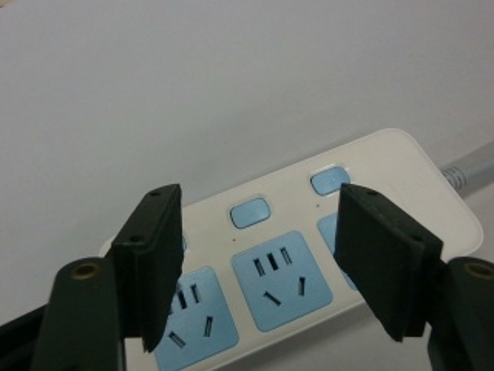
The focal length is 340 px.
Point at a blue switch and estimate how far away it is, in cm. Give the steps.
Location: (250, 212)
Edges: (232, 220), (268, 206)
Size in pixels = √((268 - 232)² + (220 - 206)²) = 39 px
Physical size ≈ 1.8 cm
Distance = focal length · physical size / size in pixels = 340 · 1.8 / 39 = 15.7 cm
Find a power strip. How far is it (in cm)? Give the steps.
Location: (263, 282)
Edges: (254, 181), (315, 322)
Size in pixels = √((315 - 254)² + (322 - 181)²) = 154 px
Physical size ≈ 6.9 cm
Distance = focal length · physical size / size in pixels = 340 · 6.9 / 154 = 15.2 cm
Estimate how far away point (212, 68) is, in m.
0.243
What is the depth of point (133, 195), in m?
0.201
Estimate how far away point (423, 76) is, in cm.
22.7
